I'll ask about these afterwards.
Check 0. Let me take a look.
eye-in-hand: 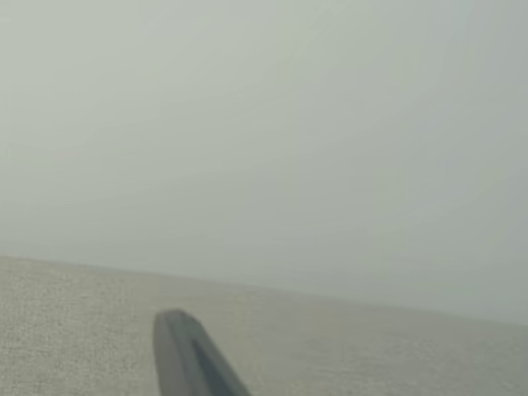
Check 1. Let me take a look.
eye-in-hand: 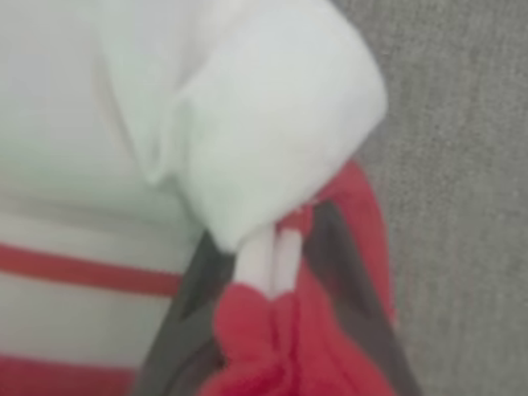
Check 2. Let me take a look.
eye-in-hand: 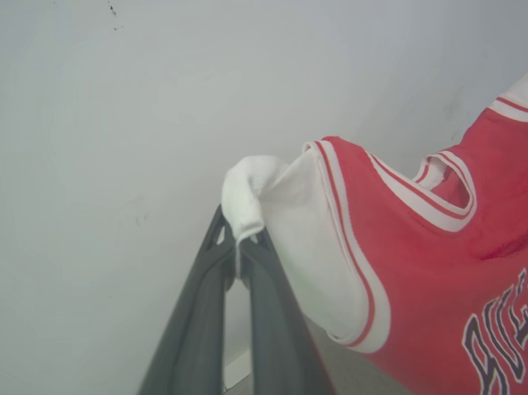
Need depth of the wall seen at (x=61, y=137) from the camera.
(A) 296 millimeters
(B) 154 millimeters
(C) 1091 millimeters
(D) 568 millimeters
(A) 296 millimeters
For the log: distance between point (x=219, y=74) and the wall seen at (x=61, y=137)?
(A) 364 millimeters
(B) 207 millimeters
(B) 207 millimeters
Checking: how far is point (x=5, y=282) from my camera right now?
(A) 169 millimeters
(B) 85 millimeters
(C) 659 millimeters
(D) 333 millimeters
(D) 333 millimeters
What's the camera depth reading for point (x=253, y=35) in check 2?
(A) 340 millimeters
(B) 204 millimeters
(A) 340 millimeters
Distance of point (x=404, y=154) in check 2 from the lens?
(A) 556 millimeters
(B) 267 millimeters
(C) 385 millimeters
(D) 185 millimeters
(A) 556 millimeters
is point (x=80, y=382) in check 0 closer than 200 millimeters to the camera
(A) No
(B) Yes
(A) No
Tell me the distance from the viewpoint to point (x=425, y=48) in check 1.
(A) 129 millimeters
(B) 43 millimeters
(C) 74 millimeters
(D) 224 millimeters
(A) 129 millimeters
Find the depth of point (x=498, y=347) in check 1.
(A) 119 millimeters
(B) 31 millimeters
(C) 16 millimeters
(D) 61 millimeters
(A) 119 millimeters
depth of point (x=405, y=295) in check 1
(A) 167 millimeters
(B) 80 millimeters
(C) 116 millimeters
(C) 116 millimeters
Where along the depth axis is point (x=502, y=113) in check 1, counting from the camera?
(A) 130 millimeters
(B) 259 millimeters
(A) 130 millimeters
